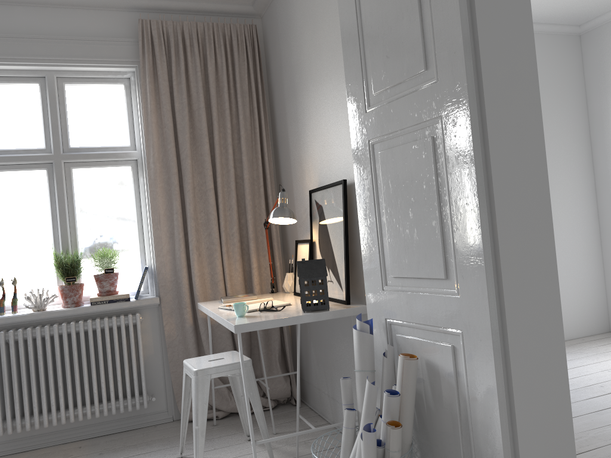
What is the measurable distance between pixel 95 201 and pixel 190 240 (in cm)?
70

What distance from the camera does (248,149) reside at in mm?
3623

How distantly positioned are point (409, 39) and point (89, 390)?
2.76 metres

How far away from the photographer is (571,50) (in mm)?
4821

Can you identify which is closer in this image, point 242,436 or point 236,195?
point 242,436

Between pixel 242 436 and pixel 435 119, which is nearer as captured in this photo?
pixel 435 119

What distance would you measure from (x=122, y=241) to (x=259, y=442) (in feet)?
5.98

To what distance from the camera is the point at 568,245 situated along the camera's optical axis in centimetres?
470

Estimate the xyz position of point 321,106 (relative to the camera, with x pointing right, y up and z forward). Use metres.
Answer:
(0.09, 0.67, 2.92)

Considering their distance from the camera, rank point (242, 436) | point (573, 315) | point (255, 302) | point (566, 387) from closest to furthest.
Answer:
point (566, 387)
point (255, 302)
point (242, 436)
point (573, 315)

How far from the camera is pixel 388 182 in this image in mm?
2034

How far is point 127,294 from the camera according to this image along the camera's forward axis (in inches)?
132

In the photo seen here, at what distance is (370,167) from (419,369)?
80cm

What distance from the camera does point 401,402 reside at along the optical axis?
74.4 inches

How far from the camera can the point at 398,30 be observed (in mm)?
1920

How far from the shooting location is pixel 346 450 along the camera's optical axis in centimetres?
203

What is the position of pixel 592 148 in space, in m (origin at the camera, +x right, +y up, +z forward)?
(2.63, 0.72, 4.84)

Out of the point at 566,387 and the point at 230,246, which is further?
the point at 230,246

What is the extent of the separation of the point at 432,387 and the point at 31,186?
2.79 m

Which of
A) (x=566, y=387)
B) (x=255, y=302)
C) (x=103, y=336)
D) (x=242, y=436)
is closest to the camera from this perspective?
(x=566, y=387)

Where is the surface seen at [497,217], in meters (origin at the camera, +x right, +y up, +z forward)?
(0.60, 0.03, 1.66)

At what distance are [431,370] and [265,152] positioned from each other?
2160mm

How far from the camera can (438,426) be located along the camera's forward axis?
1891mm
